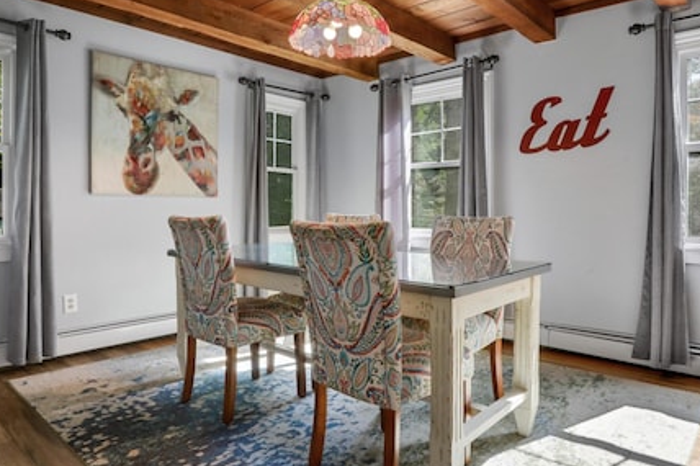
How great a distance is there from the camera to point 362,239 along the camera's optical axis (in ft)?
5.04

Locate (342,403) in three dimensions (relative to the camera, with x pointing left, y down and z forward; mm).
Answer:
(32, 882, 2572)

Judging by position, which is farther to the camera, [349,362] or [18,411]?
[18,411]

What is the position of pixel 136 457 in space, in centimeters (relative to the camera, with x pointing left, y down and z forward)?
(87, 91, 206)

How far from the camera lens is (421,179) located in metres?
4.33

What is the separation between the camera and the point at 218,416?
2437mm

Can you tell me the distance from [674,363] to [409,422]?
1.79 metres

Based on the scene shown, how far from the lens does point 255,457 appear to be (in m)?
2.04

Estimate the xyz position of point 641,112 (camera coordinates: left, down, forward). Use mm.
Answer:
(-1904, -789, 3092)

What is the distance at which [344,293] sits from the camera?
5.39 ft

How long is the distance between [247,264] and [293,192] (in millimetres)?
2625

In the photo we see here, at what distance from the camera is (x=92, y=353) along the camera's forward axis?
3.51 m

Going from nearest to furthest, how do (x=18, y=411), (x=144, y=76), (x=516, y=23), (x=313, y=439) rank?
(x=313, y=439), (x=18, y=411), (x=516, y=23), (x=144, y=76)

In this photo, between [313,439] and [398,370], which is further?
[313,439]

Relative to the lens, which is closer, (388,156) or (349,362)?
(349,362)

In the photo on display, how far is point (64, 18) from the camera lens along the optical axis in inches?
134

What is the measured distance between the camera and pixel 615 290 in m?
3.22

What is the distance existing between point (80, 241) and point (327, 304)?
257cm

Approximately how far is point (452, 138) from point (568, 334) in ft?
5.94

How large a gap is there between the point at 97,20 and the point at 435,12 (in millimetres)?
2419

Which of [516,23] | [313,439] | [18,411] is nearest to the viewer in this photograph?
[313,439]

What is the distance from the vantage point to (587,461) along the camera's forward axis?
1.94m

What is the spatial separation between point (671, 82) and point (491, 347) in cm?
202
